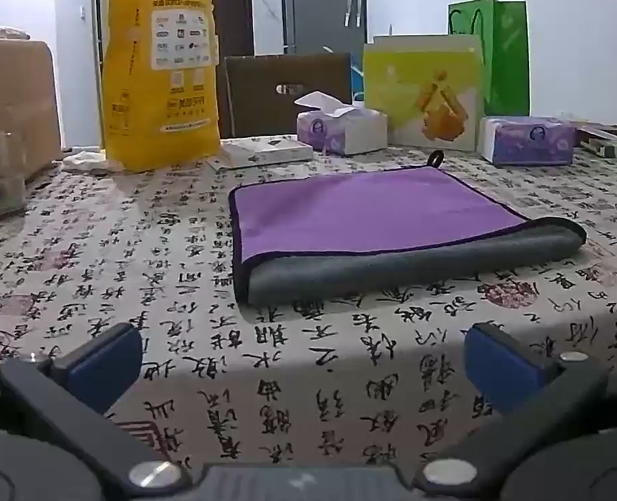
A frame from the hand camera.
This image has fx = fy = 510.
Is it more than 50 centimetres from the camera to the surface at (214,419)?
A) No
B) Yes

A

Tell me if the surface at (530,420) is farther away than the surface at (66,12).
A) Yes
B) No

B

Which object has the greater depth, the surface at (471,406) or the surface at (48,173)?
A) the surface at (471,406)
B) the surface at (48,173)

B

